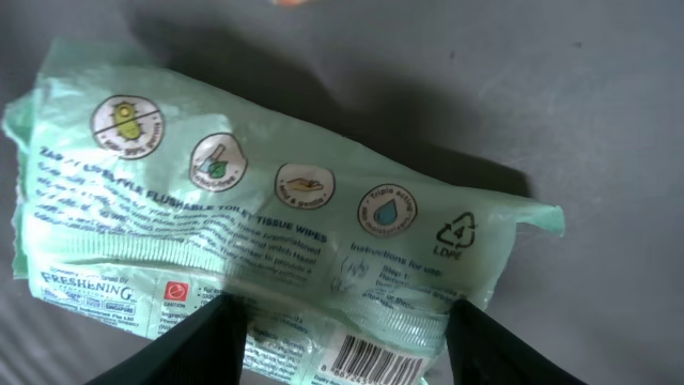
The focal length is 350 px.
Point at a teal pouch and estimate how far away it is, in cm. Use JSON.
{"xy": [196, 197], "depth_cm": 8.4}
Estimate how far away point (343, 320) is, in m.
0.089
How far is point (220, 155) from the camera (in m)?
0.082
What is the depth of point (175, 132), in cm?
8.1
